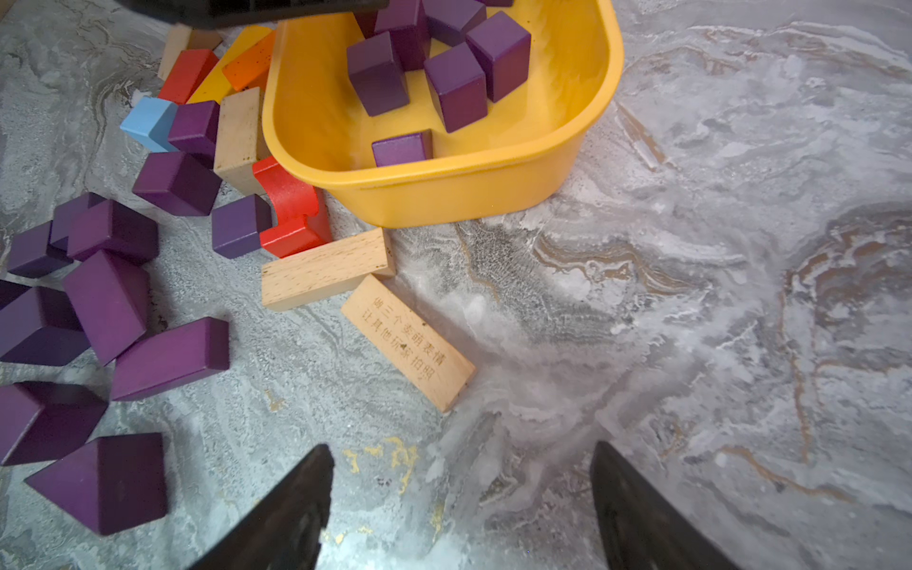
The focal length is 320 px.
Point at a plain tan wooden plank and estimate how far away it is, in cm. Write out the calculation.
Location: (327, 270)
Edges: (262, 291), (391, 250)
Size in pixels = sqrt((391 - 262)^2 + (291 - 250)^2) = 135 px
Physical size ≈ 7.7 cm
Distance from the camera = focal length * physical size / size in pixels = 320 * 7.7 / 135 = 18.3 cm
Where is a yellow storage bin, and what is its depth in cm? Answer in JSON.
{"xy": [501, 165], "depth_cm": 12.5}
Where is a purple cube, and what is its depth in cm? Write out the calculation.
Location: (498, 40)
Edges: (479, 63), (530, 44)
Size in pixels = sqrt((530 - 479)^2 + (63 - 44)^2) = 54 px
Physical size ≈ 3.2 cm
Distance from the camera = focal length * physical size / size in pixels = 320 * 3.2 / 54 = 19.0 cm
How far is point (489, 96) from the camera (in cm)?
21.3
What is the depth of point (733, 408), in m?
0.142
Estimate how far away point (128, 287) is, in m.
0.194
